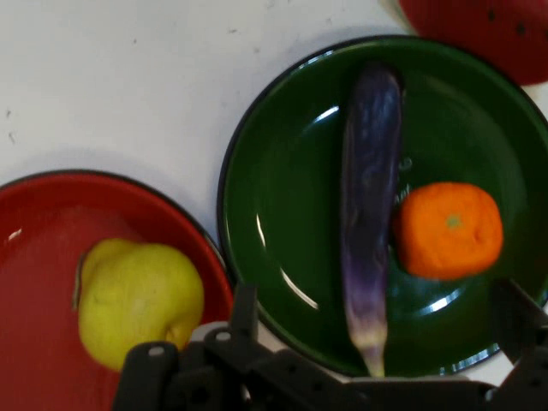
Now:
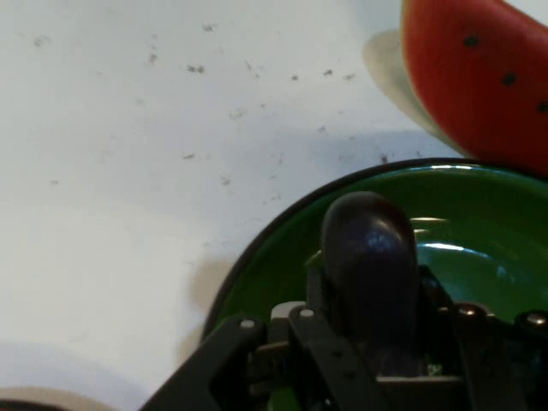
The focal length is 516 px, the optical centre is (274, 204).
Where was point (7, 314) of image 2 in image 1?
[94, 128]
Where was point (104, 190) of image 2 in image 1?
[170, 49]
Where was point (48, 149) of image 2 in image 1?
[134, 17]
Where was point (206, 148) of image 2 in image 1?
[246, 26]
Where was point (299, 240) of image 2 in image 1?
[304, 86]
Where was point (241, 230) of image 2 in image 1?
[264, 85]
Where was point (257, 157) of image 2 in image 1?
[281, 35]
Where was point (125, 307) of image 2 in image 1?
[178, 130]
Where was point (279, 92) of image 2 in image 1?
out of view
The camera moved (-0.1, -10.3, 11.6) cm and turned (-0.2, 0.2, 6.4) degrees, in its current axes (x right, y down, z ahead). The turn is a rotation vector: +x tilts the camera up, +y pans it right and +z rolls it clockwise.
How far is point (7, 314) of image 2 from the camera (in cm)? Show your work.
In image 1: (94, 128)
Lens distortion: small
With the camera's turn undone = (94, 128) rotated by (0.2, -0.2, -6.4) degrees = (84, 147)
Parallax in y = 147 - 314 = -167 px
Pixels from centre = 147 - 204 = -57 px
Depth = (focal length * move down - pixels from centre * move ahead) / parallax = (516 * (-10.3) - (-57) * 11.6) / (-167) = (-5314.8 - (-661.2)) / (-167) = -4653.6 / (-167) = 27.9 cm
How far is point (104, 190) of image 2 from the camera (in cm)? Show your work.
In image 1: (170, 49)
Lens distortion: small
With the camera's turn undone = (170, 49) rotated by (0.2, -0.2, -6.4) degrees = (151, 60)
Parallax in y = 60 - 190 = -130 px
Pixels from centre = 60 - 204 = -144 px
Depth = (focal length * move down - pixels from centre * move ahead) / parallax = (516 * (-10.3) - (-144) * 11.6) / (-130) = (-5314.8 - (-1670.4)) / (-130) = -3644.4 / (-130) = 28.0 cm
